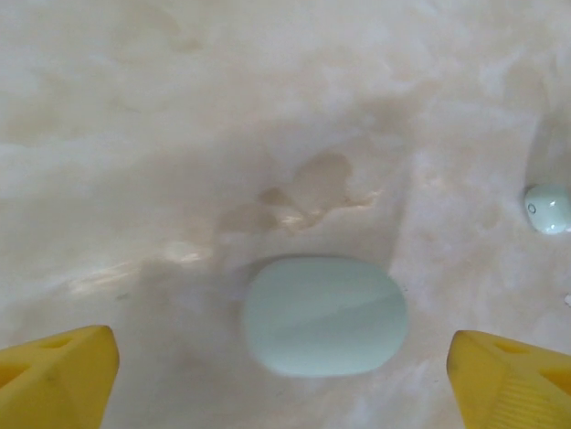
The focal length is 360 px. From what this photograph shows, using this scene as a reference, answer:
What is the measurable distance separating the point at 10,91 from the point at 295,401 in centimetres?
16.7

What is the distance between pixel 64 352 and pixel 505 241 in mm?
168

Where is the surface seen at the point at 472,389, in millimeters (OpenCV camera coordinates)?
(43, 40, 83)

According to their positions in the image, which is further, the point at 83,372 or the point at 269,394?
the point at 269,394

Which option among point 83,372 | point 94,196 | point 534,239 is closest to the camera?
point 83,372

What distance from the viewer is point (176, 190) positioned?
5.63 inches

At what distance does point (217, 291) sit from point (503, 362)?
102 mm

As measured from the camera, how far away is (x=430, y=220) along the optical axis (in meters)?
0.155

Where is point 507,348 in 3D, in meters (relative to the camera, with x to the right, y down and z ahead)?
(0.048, 0.029, 0.077)

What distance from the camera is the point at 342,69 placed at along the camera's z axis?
15.1 centimetres

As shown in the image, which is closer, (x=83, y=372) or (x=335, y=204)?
(x=83, y=372)

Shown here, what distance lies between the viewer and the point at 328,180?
0.493ft

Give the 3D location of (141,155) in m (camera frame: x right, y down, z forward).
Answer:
(-0.057, -0.023, 0.141)

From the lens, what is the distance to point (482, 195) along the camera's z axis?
0.158m

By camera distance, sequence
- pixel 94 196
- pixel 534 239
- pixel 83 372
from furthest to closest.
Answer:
pixel 534 239
pixel 94 196
pixel 83 372

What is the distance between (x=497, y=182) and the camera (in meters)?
0.159

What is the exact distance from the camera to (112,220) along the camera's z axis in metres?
0.140

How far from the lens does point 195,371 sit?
143 millimetres

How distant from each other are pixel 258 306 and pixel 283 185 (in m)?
0.050

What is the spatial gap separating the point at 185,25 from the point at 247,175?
0.065 meters

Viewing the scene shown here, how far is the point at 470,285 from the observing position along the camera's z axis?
15.7cm

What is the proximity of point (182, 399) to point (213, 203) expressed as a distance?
0.080 m
